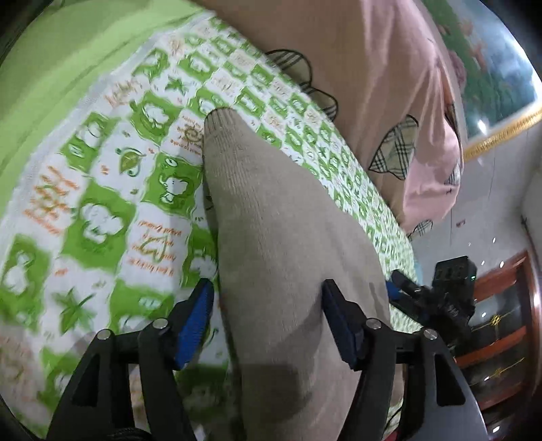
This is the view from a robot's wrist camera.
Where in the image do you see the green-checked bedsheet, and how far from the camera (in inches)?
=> (102,210), 3.6 inches
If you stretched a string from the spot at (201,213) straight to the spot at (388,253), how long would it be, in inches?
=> ~20.2 inches
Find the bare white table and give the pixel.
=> Not in this picture
